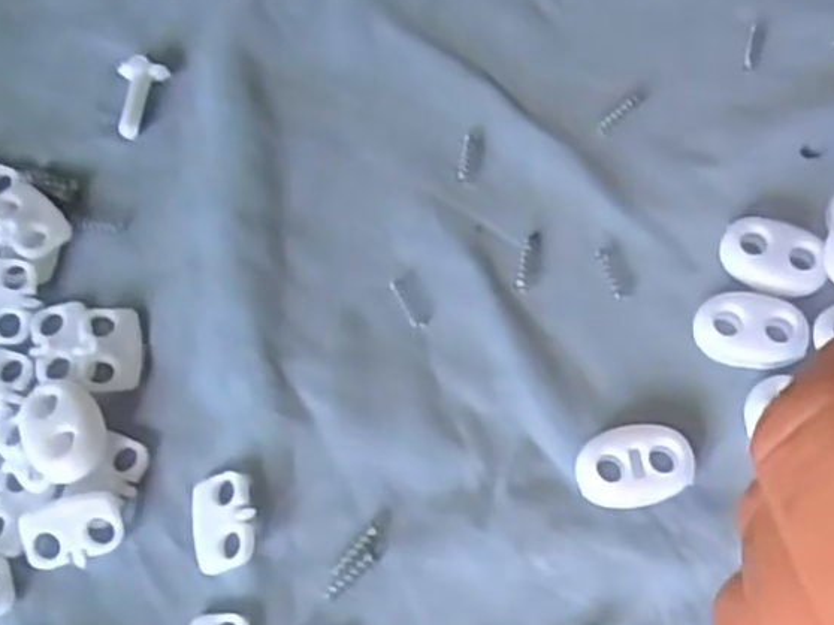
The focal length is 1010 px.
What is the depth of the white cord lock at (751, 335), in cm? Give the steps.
Endpoints: (692, 325), (810, 337)
Actual span ≈ 2.4 cm
Span in pixels = √((810 − 692)² + (337 − 325)²) = 119 px
Depth = focal length × actual span / span in pixels = 1010 × 2.4 / 119 = 20.4 cm
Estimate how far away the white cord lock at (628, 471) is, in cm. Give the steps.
Endpoints: (574, 464), (696, 464)
Actual span ≈ 2.3 cm
Span in pixels = 696 − 574 = 122 px
Depth = focal length × actual span / span in pixels = 1010 × 2.3 / 122 = 19.0 cm
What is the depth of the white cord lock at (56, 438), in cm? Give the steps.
Endpoints: (61, 379), (61, 484)
Actual span ≈ 2.0 cm
Span in pixels = 484 − 379 = 105 px
Depth = focal length × actual span / span in pixels = 1010 × 2.0 / 105 = 19.2 cm
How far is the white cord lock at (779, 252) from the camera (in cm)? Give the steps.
Endpoints: (719, 246), (826, 273)
Actual span ≈ 2.3 cm
Span in pixels = √((826 − 719)² + (273 − 246)²) = 110 px
Depth = focal length × actual span / span in pixels = 1010 × 2.3 / 110 = 21.1 cm
